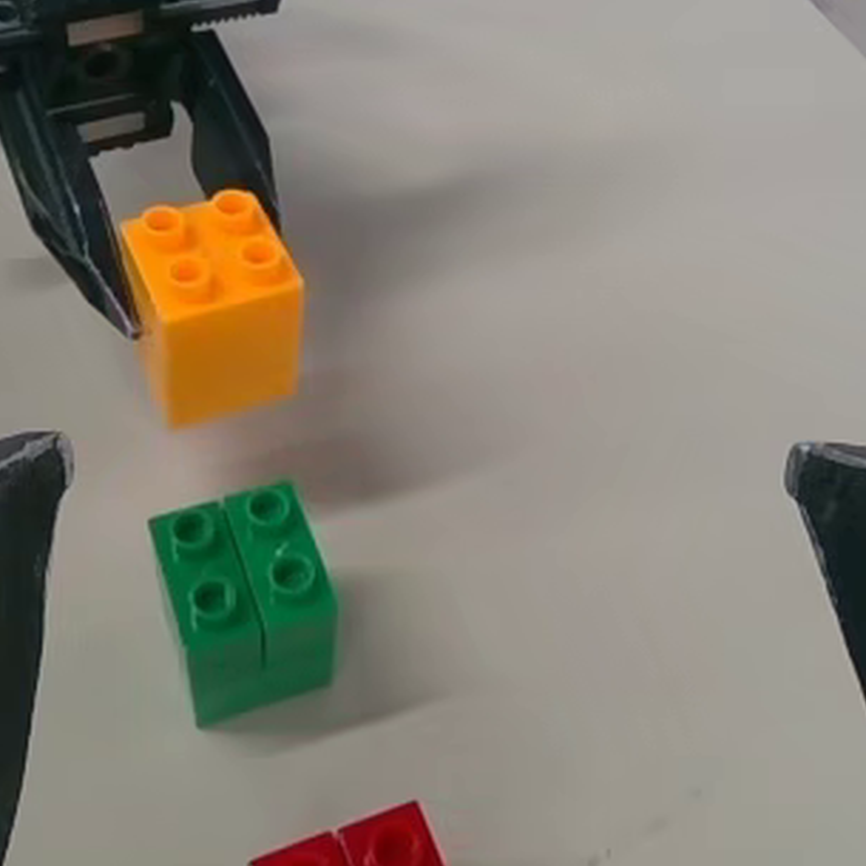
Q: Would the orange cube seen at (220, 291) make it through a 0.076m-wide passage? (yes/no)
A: Yes.
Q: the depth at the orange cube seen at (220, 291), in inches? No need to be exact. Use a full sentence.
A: Measured from the camera, the orange cube seen at (220, 291) is 9in away.
